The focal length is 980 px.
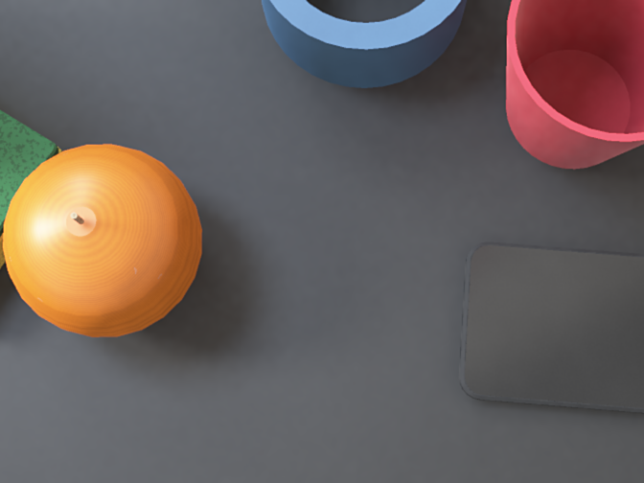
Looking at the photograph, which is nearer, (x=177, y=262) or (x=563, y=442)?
(x=177, y=262)

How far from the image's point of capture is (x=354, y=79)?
0.458 m

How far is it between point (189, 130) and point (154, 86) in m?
0.028

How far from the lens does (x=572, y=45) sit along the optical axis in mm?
462

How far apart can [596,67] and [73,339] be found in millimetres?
277

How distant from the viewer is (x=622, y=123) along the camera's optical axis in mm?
458

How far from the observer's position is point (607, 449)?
0.432 metres

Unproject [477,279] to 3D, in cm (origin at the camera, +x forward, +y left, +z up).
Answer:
(44.1, -7.1, -1.7)

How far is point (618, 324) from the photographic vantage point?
435mm

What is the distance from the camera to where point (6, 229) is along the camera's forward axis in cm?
40.0

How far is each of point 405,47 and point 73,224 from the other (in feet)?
0.531

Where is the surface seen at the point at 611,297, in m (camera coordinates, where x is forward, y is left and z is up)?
(0.438, -0.131, -0.025)

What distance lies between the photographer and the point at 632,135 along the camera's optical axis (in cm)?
37.2

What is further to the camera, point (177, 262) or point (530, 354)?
point (530, 354)

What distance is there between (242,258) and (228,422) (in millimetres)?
75

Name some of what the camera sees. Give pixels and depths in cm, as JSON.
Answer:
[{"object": "cup", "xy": [609, 73], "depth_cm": 46.3}]

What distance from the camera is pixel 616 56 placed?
1.495 feet
